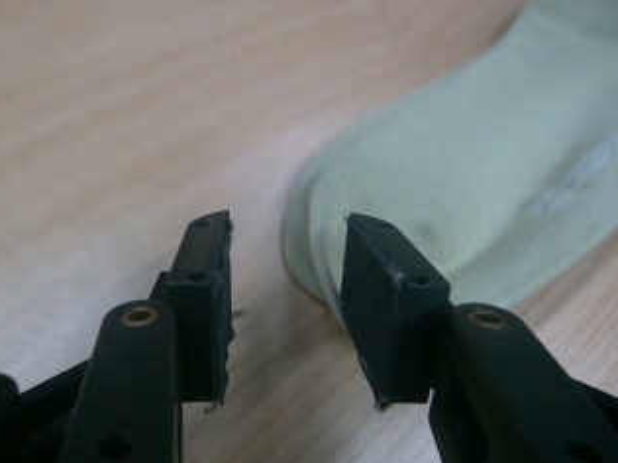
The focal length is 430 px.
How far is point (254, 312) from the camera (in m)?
0.128
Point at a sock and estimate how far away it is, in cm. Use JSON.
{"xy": [507, 163], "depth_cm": 15.5}
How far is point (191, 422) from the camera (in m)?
0.113
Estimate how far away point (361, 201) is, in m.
0.139
